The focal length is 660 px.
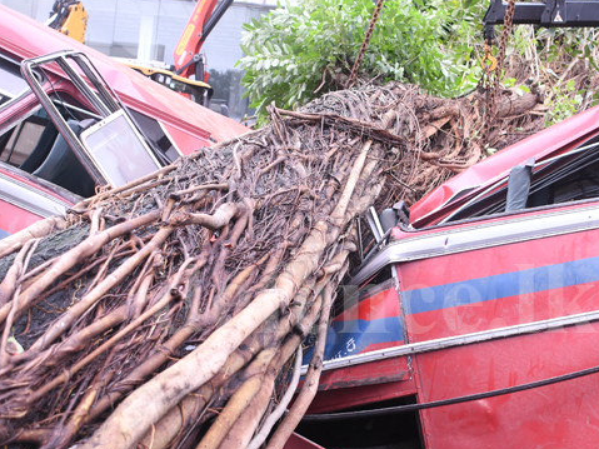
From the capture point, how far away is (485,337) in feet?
9.57

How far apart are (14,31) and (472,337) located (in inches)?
148

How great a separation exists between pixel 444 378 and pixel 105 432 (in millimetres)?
1754

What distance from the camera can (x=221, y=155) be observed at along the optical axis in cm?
357

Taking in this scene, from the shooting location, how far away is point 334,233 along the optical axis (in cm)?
323

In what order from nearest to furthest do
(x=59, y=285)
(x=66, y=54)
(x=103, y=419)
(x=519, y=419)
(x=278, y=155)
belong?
(x=103, y=419)
(x=59, y=285)
(x=519, y=419)
(x=278, y=155)
(x=66, y=54)

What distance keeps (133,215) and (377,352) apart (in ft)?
4.08

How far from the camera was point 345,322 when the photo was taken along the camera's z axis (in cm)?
323

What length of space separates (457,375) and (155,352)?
151 centimetres

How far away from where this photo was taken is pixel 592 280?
9.32 ft

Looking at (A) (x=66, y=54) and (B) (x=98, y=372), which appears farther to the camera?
(A) (x=66, y=54)

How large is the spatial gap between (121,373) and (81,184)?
3.15 m

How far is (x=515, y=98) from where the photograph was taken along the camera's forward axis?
6215 millimetres

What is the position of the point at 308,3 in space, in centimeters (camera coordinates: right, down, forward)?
(10, -211, 640)

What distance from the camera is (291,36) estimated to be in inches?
245

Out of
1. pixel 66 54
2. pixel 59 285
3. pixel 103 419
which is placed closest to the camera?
pixel 103 419

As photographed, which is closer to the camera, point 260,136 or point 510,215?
point 510,215

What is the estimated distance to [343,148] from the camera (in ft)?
12.9

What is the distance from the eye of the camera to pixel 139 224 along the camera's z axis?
8.31 feet

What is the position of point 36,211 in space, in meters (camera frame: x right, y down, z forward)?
(-1.56, -0.07, 4.18)

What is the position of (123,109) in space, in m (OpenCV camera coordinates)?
(-1.22, -0.80, 4.83)

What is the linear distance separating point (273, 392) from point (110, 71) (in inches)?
150
